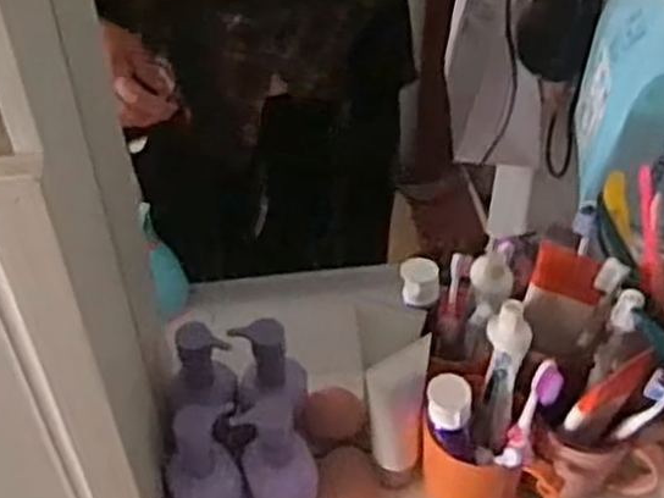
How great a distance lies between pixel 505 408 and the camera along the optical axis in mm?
671

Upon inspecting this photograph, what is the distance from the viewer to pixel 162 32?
3.090 ft

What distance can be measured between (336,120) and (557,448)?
0.499 metres

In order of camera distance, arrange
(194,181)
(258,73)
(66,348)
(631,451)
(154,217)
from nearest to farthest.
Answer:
(66,348), (631,451), (258,73), (194,181), (154,217)

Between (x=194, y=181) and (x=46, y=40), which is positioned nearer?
(x=46, y=40)

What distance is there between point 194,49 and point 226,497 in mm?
482

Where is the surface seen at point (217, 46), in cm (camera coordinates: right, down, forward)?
(-12.4, -21.9, 94.7)

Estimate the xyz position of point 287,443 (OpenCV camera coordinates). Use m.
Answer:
(-0.036, 0.156, 0.713)

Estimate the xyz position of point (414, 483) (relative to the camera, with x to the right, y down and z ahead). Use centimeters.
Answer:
(6.9, 19.9, 76.3)

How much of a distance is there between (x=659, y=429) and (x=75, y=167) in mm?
498

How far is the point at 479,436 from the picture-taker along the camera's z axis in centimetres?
69.5

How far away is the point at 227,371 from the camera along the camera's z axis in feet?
2.551

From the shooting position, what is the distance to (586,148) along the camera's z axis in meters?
0.864

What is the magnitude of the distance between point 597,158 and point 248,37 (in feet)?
1.247

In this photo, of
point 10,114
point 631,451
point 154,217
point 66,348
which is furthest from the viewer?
point 154,217

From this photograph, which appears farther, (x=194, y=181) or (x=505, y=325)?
(x=194, y=181)

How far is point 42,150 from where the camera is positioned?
0.420m

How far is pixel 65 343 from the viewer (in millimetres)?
497

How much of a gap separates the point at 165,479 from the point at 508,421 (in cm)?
27.8

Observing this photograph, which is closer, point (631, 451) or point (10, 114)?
point (10, 114)

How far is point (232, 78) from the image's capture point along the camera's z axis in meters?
0.965

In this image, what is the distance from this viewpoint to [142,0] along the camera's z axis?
0.927 metres

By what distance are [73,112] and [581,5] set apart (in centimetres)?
65.7
